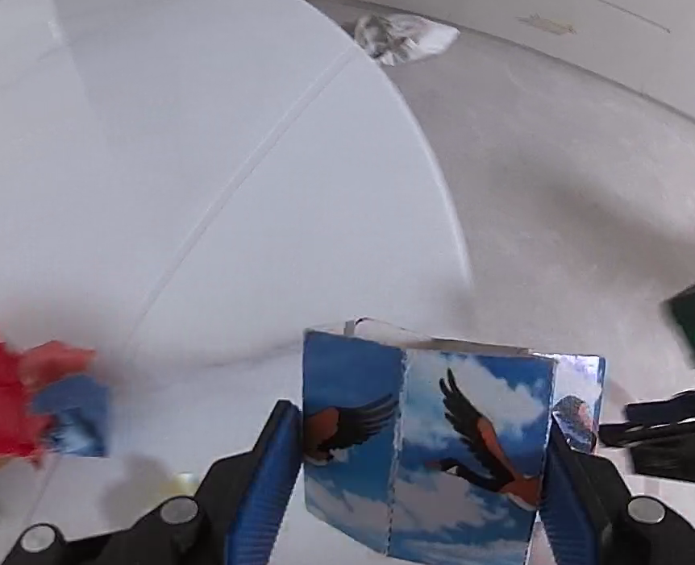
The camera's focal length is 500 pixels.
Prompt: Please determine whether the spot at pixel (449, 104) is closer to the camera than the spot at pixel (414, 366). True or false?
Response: False

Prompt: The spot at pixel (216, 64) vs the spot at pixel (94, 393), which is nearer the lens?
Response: The spot at pixel (94, 393)

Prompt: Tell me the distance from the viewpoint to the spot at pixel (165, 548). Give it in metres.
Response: 0.066 m

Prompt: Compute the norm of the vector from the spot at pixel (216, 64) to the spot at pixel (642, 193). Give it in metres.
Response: 1.379 m

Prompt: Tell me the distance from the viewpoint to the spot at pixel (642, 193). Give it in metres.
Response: 1.333 m

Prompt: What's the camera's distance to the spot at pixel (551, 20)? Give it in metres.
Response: 1.531 m

